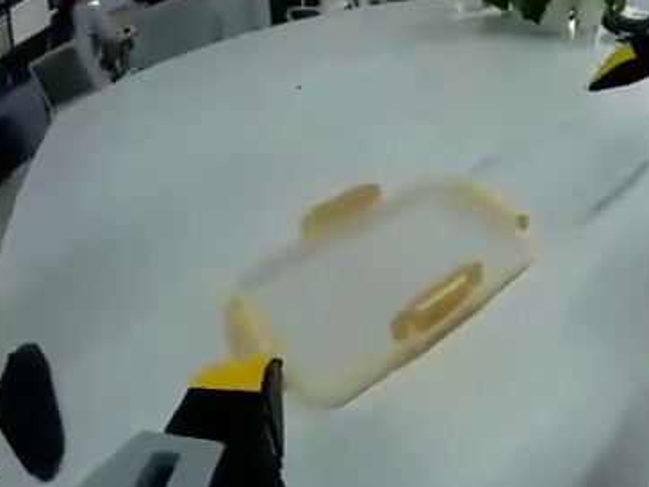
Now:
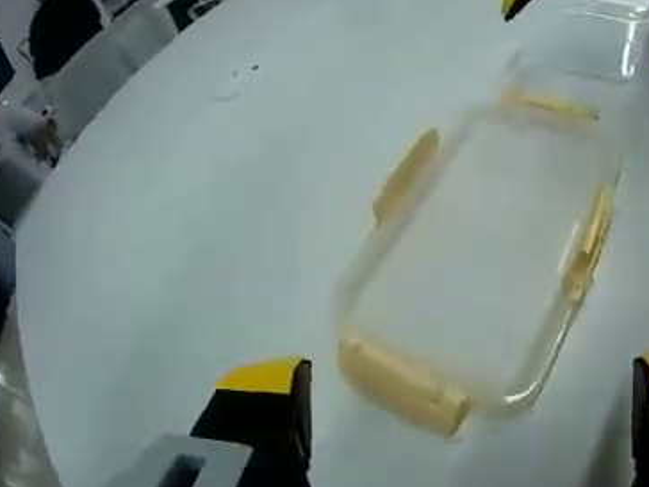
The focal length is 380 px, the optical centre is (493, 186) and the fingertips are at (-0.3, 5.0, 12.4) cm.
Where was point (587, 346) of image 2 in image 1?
[411, 387]
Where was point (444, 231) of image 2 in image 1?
[349, 263]
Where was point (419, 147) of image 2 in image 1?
[356, 192]
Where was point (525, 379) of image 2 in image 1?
[340, 389]
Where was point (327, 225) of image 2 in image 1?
[273, 224]
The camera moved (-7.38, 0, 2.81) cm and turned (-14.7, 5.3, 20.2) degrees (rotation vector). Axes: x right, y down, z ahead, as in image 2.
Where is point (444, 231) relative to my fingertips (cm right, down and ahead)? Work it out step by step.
Same point in image 1: (349, 263)
Lens distortion: small
Corrected for the turn = (349, 263) rotated by (14.7, -5.3, -20.2) degrees = (333, 218)
Parallax in x = 333 - 444 = -111 px
Pixels from centre = 333 - 493 = -160 px
Depth = (focal length · move right - pixels from centre · move ahead) / parallax = (380 · (-7.38) - (-160) · 2.81) / (-111) = (-2804.4 - (-449.6)) / (-111) = -2354.8 / (-111) = 21.2 cm
Right of the camera = (x - centre x) · depth / focal length = (444 - 493) · 21.2 / 380 = -2.7 cm
Down from the camera = (y - centre y) · depth / focal length = (231 - 186) · 21.2 / 380 = 2.5 cm
Offset = (right, down, depth) - fingertips = (-2.7, 2.5, 21.2) - (-0.3, 5.0, 12.4) = (-2.4, -2.5, 8.8) cm
Would the fingertips close on that exact spot? no
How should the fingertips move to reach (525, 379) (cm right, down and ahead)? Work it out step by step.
Same point in image 1: (340, 389)
Lens distortion: too large to triangulate
Depth ≈ 15.0 cm
Right of the camera ≈ 1.4 cm
Down from the camera ≈ 8.4 cm
Offset = (right, down, depth) - fingertips = (1.4, 8.4, 15.0) - (-0.3, 5.0, 12.4) = (1.7, 3.4, 2.6) cm
Would the fingertips close on that exact spot? no
